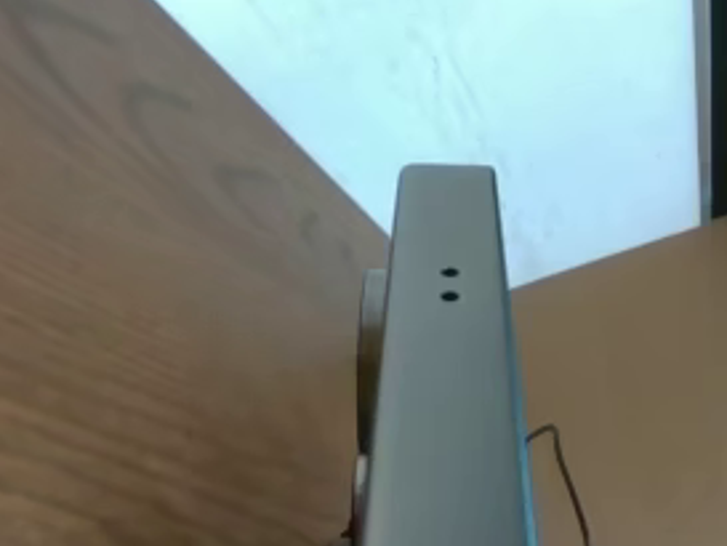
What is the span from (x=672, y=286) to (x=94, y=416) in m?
0.883

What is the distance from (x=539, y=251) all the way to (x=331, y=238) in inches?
15.73

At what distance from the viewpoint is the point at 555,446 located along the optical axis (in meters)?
1.081

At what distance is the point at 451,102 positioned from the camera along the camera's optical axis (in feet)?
2.500

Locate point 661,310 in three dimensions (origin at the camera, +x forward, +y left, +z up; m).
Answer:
(1.094, -0.390, -0.048)

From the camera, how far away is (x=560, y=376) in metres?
1.120

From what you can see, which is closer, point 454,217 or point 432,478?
point 432,478

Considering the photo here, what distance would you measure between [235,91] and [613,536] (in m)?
0.698

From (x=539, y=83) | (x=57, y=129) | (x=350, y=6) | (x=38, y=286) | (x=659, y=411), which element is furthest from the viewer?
(x=659, y=411)

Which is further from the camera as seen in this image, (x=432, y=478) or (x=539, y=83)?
(x=539, y=83)

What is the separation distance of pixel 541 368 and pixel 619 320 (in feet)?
0.394

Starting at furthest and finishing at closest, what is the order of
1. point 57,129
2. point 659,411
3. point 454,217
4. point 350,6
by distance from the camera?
point 659,411
point 350,6
point 57,129
point 454,217

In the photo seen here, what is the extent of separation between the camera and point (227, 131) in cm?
64.1

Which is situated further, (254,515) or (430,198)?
(254,515)

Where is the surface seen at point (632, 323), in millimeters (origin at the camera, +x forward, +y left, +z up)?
(1106, -354, -66)

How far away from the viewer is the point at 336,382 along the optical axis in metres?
0.695

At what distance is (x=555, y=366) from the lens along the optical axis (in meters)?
1.130

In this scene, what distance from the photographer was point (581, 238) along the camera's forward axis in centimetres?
109.2

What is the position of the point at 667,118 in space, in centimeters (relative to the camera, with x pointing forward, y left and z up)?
(85.0, -30.8, 15.7)

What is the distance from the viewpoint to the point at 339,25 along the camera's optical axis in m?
0.645

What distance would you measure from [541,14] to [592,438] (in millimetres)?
598

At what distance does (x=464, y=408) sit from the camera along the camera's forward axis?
0.092 m

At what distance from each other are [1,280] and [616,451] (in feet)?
2.827
